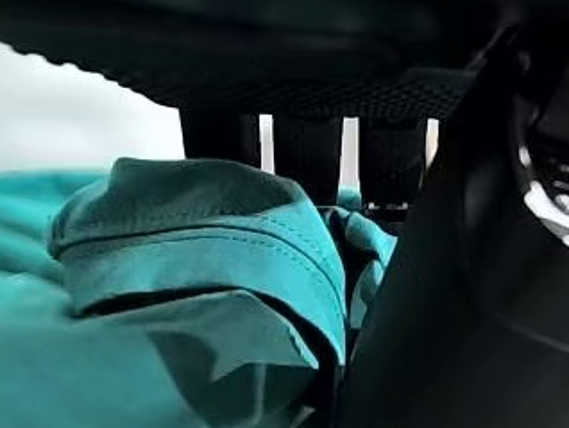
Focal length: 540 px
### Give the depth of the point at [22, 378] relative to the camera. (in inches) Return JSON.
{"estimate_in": 4.3}

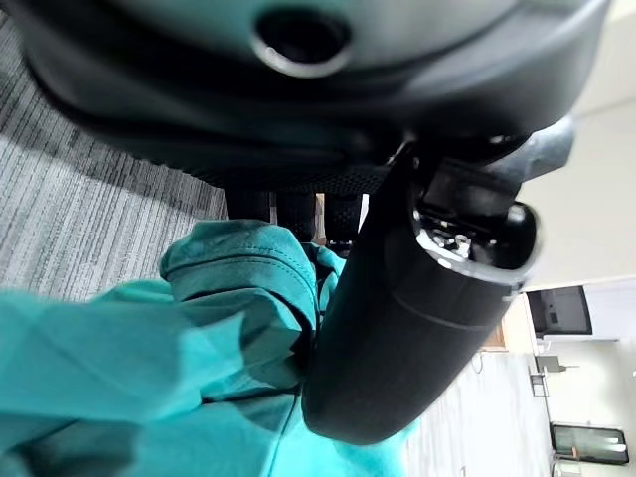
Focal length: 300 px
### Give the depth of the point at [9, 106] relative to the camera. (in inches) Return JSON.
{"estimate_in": 20.3}

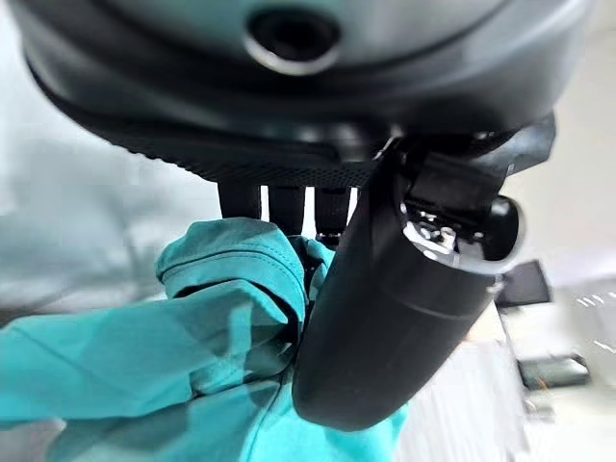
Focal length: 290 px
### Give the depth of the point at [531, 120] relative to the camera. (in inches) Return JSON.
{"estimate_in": 2.5}

